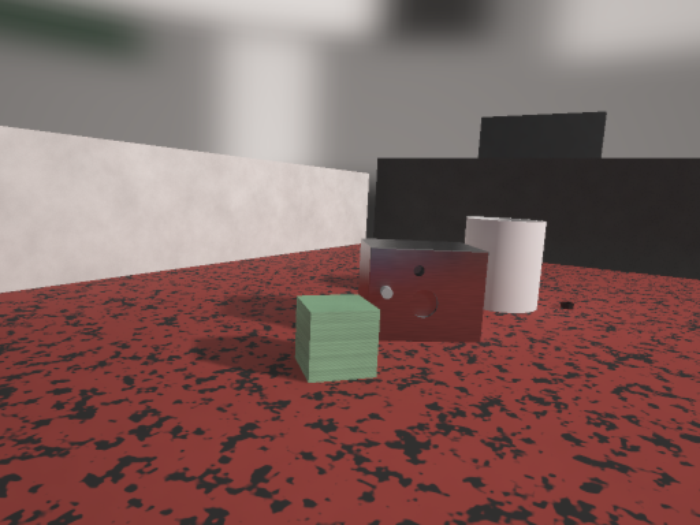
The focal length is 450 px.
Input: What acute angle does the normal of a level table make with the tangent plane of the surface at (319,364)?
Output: 0°
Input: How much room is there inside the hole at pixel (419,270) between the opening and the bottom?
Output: 0.5 inches
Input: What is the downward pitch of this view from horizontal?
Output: 9°
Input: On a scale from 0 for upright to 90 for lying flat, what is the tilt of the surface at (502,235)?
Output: 0°
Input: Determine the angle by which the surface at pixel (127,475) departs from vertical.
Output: 90°
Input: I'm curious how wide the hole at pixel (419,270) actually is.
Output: 0.4 inches
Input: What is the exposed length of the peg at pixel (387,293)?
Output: 0.4 inches
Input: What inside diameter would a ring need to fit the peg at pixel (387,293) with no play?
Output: 0.4 inches
